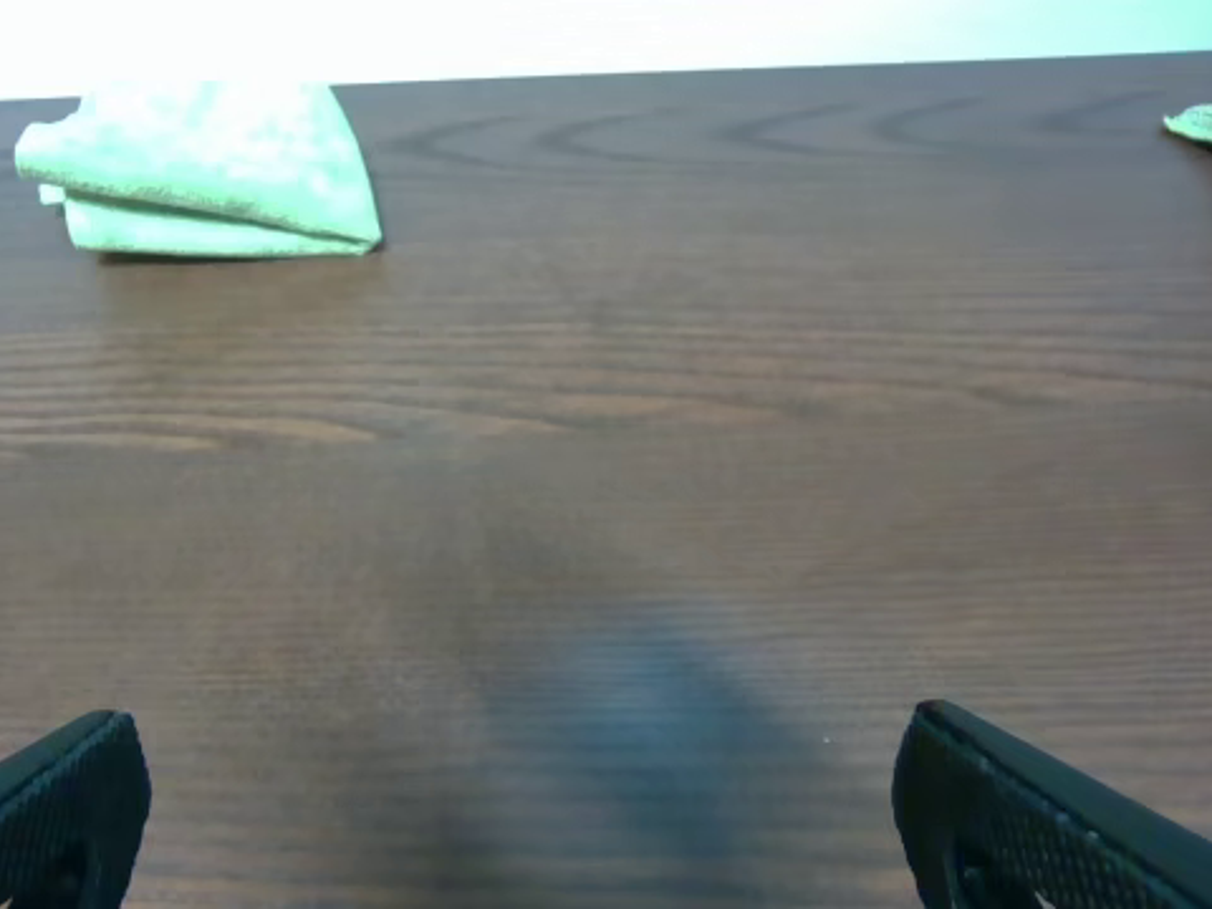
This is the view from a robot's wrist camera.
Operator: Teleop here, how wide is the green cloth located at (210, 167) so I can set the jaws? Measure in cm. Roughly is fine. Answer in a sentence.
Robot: To fit around the green cloth located at (210, 167), the fingers should spread 8 cm.
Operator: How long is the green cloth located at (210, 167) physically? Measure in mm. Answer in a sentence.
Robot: Based on the photo, the length of the green cloth located at (210, 167) is estimated at 152 mm.
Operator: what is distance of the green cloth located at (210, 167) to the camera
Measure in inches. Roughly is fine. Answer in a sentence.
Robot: The green cloth located at (210, 167) sits 15 in from the camera.
